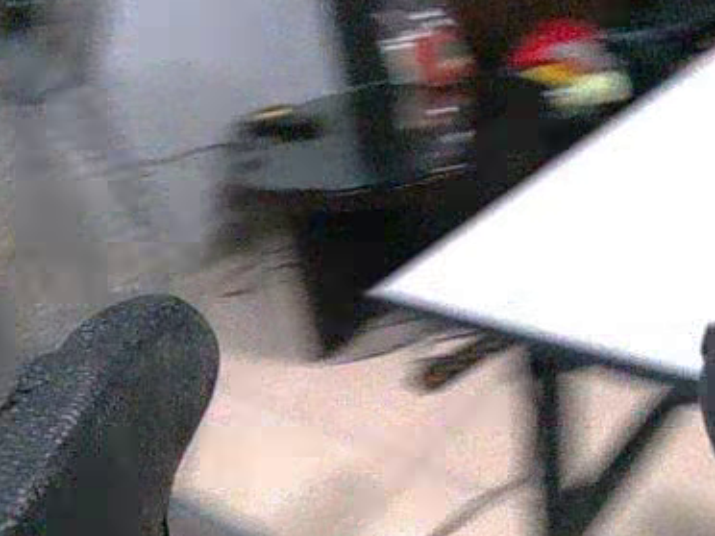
Q: Estimate the camera's range to point (156, 365). Answer in millimeters.
A: 82 mm
Q: Estimate the camera's range to point (606, 148). Answer in millimeters.
A: 582 mm
Q: Estimate the camera's range to point (627, 437). Answer in millimeters.
A: 617 mm
Q: Estimate the camera's range to point (25, 469). Answer in millimeters.
A: 63 mm
Q: Estimate the camera's range to point (400, 283). Answer in millimeters.
A: 455 mm
Q: Estimate the camera's range to point (37, 427). Answer in millimeters.
A: 67 mm
Q: How far is point (187, 387) from where the picture was taken? Answer in millimeters.
A: 91 mm
